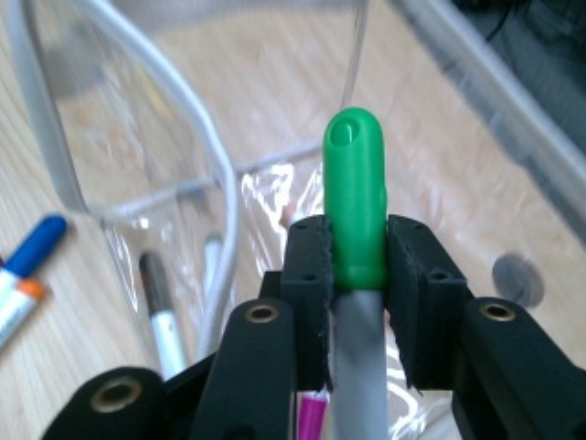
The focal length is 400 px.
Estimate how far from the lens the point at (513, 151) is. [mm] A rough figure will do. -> Roughly 383 mm.
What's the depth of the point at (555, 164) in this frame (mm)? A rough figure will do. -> Roughly 115 mm.
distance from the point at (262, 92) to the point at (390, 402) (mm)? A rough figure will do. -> Roughly 281 mm.
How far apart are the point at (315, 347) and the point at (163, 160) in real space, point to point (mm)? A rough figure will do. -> Roughly 285 mm.
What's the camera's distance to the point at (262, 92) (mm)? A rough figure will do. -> Roughly 370 mm.
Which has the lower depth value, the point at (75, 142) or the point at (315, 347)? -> The point at (315, 347).
